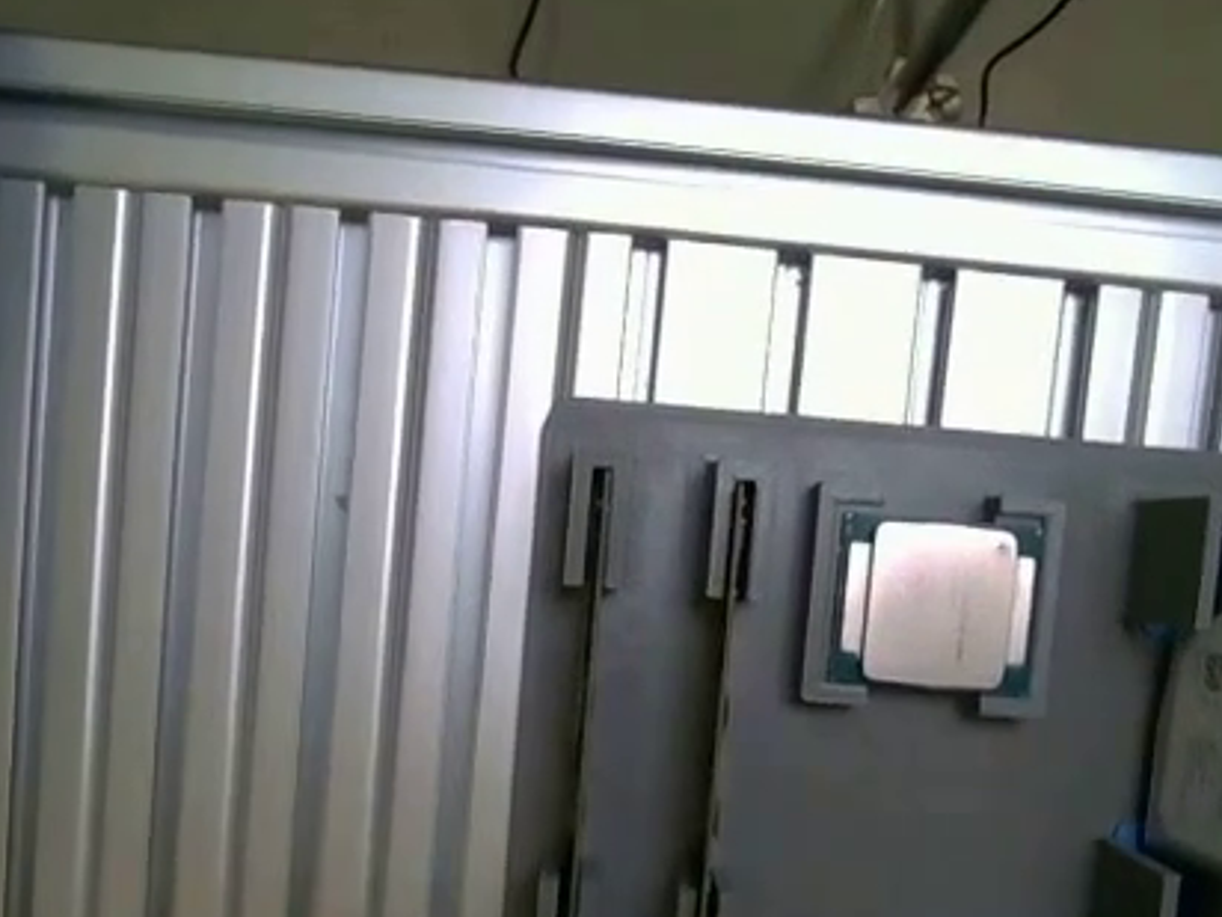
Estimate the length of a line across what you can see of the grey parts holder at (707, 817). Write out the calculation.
Actual span ~ 17.1 cm
Opposite edges: (519, 758), (1134, 807)
Span in the image = sqrt((1134 - 519)**2 + (807 - 758)**2) = 617 px
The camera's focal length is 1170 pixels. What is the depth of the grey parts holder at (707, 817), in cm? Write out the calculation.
Distance = focal length * actual span / span in the image = 1170 * 17.1 / 617 = 32.4 cm
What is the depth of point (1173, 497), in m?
0.296
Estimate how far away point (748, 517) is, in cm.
29.6
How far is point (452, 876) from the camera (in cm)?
33.0
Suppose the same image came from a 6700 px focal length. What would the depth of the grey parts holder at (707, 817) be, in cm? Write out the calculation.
Distance = focal length * actual span / span in the image = 6700 * 17.1 / 617 = 185.7 cm
